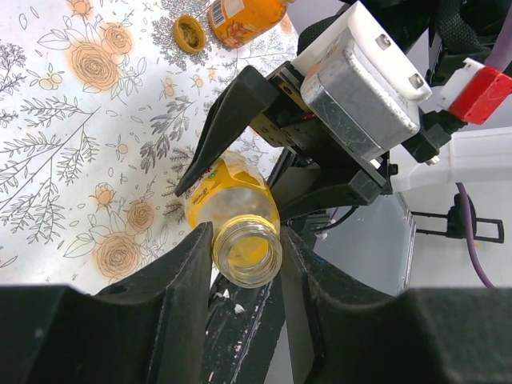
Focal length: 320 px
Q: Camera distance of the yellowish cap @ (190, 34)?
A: 368 mm
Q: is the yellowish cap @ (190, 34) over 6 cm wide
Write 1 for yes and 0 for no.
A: 0
